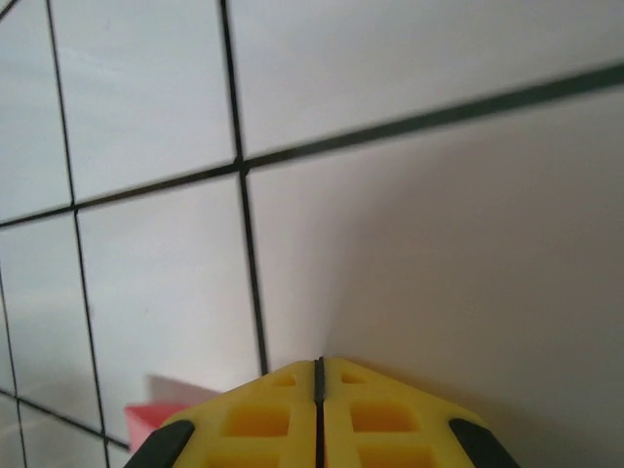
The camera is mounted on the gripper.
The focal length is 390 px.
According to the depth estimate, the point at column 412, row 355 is 3.3 inches from the camera.
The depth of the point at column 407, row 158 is 3.1 inches.
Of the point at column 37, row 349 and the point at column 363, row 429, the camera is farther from the point at column 37, row 349.
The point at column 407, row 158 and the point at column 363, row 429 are 2.1 inches apart.
